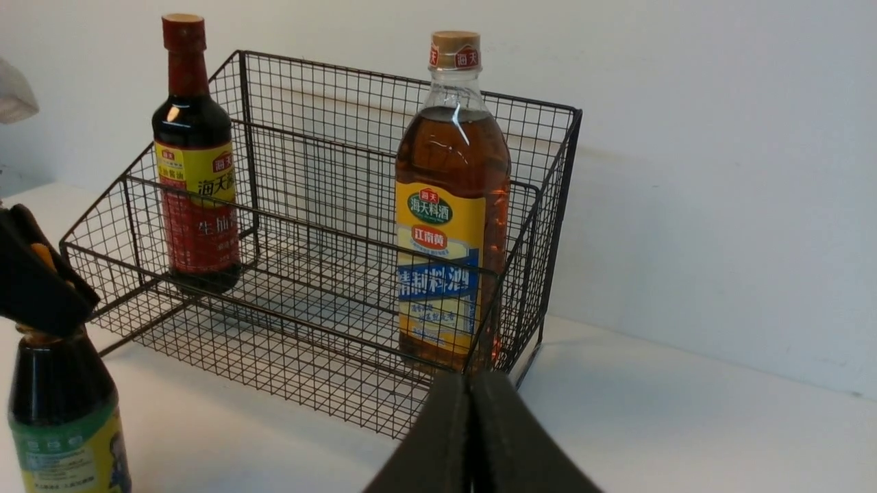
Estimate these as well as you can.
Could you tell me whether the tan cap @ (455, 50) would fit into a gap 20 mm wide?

no

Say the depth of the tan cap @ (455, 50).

approximately 41.4 cm

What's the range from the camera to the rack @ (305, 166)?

approximately 71.7 cm

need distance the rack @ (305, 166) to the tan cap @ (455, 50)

approximately 34.9 cm

